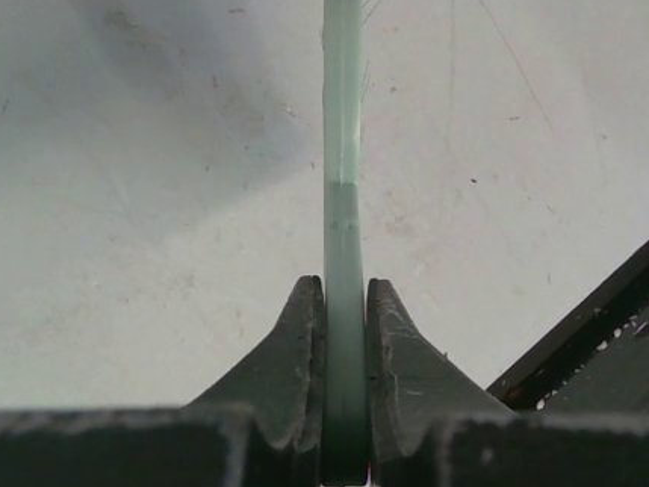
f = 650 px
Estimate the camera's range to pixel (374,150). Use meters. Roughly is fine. 0.34 m.
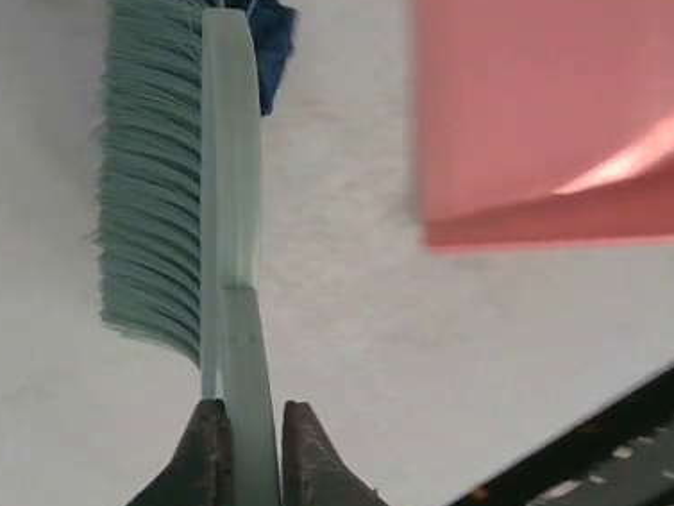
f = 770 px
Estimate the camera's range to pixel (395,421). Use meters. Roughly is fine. 0.33 m.
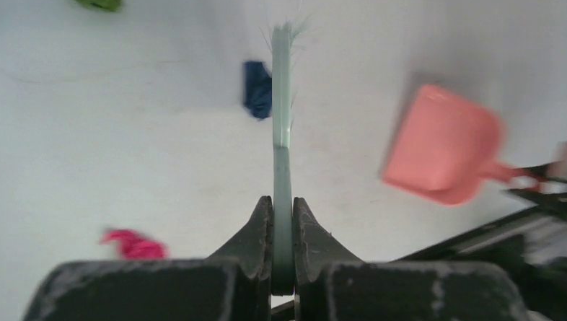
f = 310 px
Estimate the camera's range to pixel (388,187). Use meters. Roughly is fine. 0.44 m.
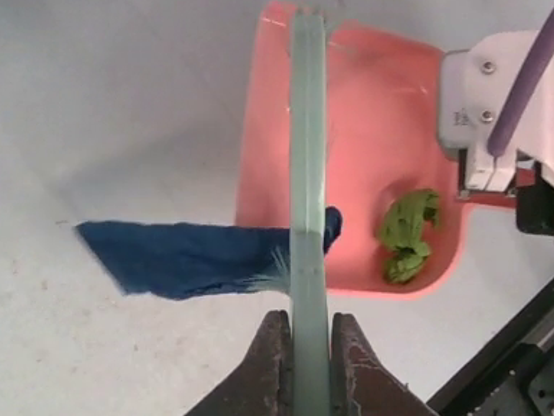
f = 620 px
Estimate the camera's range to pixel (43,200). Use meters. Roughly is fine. 0.36 m.
